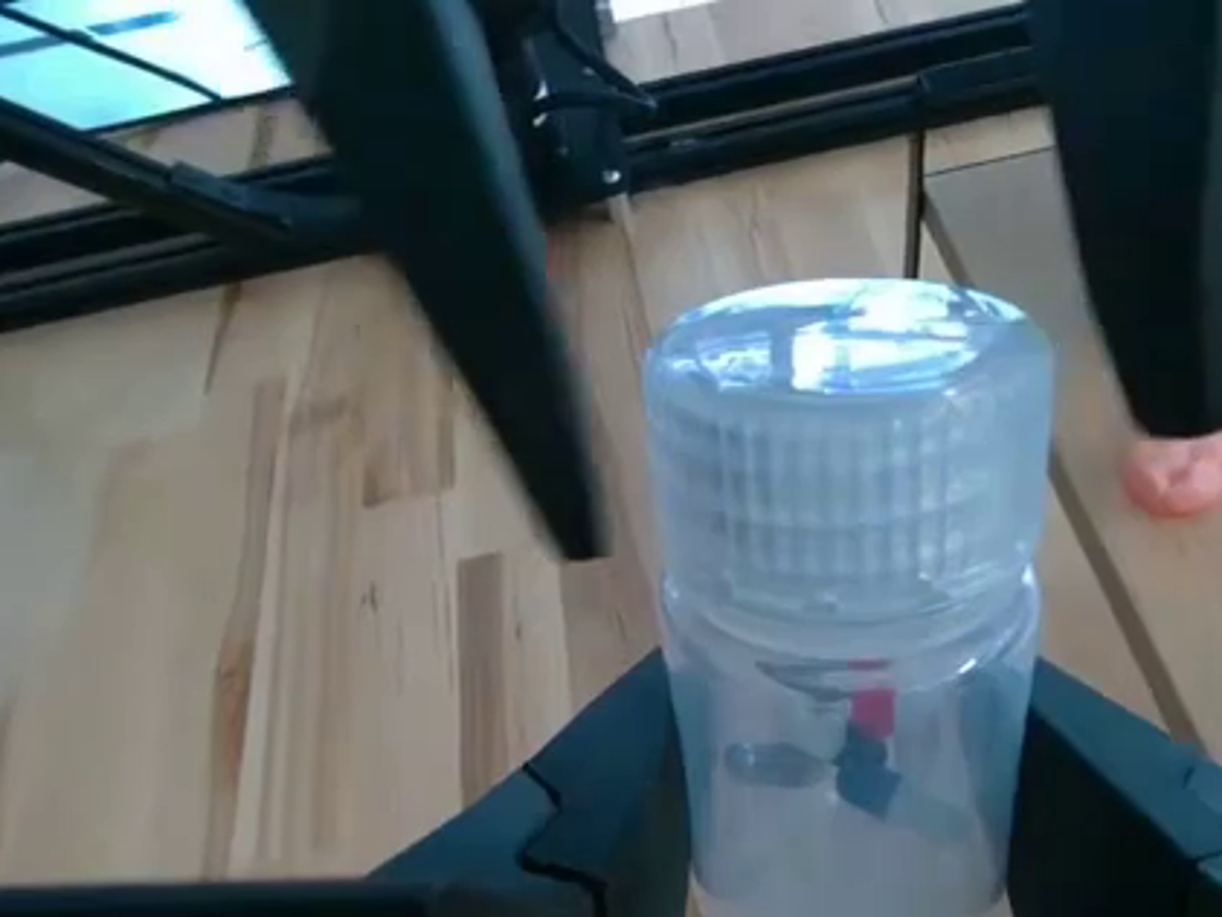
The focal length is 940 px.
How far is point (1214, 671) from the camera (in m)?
0.189
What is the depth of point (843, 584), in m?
0.077
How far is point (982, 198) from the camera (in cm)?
27.4
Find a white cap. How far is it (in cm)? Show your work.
Position in the image: (851, 393)
Opposite edges: (651, 449), (1046, 449)
Size in pixels = 1046 − 651 = 395 px
True size ≈ 3.4 cm
Distance = focal length × true size / size in pixels = 940 × 3.4 / 395 = 8.1 cm
